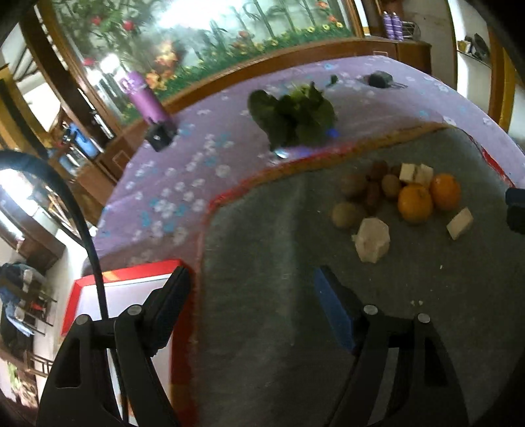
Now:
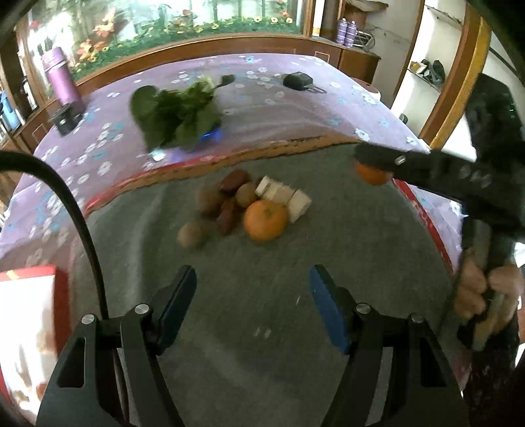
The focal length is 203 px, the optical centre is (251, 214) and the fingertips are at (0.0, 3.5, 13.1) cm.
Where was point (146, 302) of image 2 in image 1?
[305, 286]
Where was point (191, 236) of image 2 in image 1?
[345, 220]
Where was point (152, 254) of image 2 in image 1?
[302, 240]
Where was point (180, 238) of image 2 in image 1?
[334, 222]
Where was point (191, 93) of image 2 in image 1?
[305, 94]
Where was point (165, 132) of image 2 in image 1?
[286, 132]
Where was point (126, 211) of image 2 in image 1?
[264, 202]
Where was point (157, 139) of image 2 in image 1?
[280, 138]
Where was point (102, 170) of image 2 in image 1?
[220, 172]
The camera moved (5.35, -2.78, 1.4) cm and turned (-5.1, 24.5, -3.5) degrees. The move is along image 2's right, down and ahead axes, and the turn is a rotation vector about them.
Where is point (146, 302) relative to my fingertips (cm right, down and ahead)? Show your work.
In image 1: (305, 286)
Lens distortion: too large to triangulate
Depth ≈ 13.3 cm
Right of the camera ≈ -8.3 cm
Down from the camera ≈ 6.8 cm
Offset = (right, down, depth) - fingertips = (-8.3, 6.8, 13.3) - (0.0, 3.5, 13.1) = (-8.3, 3.3, 0.2) cm
Between the fingers? no
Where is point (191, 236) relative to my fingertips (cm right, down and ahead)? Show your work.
In image 1: (345, 220)
Lens distortion: too large to triangulate
Depth ≈ 15.3 cm
Right of the camera ≈ -4.7 cm
Down from the camera ≈ 1.7 cm
Offset = (right, down, depth) - fingertips = (-4.7, 1.7, 15.3) - (0.0, 3.5, 13.1) = (-4.7, -1.8, 2.2) cm
Between the fingers? no
